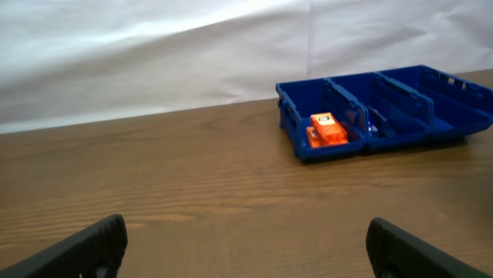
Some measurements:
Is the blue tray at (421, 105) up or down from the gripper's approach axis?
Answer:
In the gripper's frame, the vertical direction toward the blue tray at (421, 105) is down.
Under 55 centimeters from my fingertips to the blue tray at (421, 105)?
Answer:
Yes.
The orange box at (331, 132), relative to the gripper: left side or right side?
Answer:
From what I can see, right.
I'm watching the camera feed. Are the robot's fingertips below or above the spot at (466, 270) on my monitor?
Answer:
In the shot, the robot's fingertips are above the spot at (466, 270).
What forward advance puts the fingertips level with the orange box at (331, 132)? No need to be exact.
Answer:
I'd say 29 centimeters.
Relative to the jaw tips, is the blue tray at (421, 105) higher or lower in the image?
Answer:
The blue tray at (421, 105) is higher in the image.
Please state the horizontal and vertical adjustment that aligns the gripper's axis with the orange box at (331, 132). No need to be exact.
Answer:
Move the gripper 12 centimeters to the right and 9 centimeters down.
